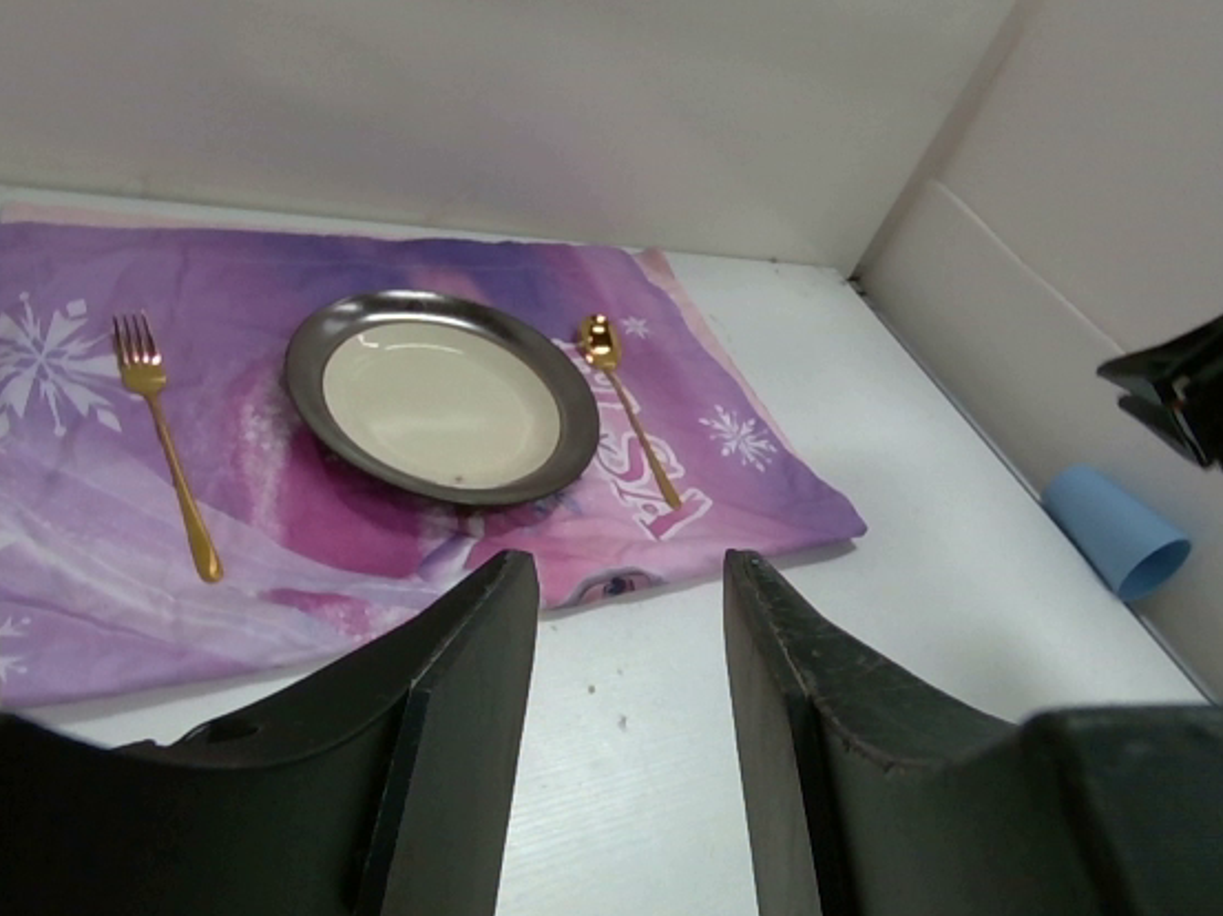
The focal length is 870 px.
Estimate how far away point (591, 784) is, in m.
0.479
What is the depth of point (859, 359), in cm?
95.3
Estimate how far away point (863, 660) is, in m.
0.094
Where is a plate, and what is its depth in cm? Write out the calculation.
Location: (438, 392)
Endpoints: (289, 353), (595, 440)
Size in pixels = √((595 − 289)² + (440 − 353)²) = 318 px
Real size ≈ 21.8 cm
Depth = focal length × real size / size in pixels = 870 × 21.8 / 318 = 59.6 cm
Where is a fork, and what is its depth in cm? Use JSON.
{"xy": [138, 357], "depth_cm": 55.0}
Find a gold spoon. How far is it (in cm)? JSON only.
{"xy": [600, 346], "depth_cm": 75.8}
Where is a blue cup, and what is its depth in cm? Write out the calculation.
Location: (1122, 536)
Endpoints: (1060, 474), (1166, 580)
Size in pixels = √((1166 − 1060)² + (580 − 474)²) = 150 px
Real size ≈ 14.0 cm
Depth = focal length × real size / size in pixels = 870 × 14.0 / 150 = 81.2 cm
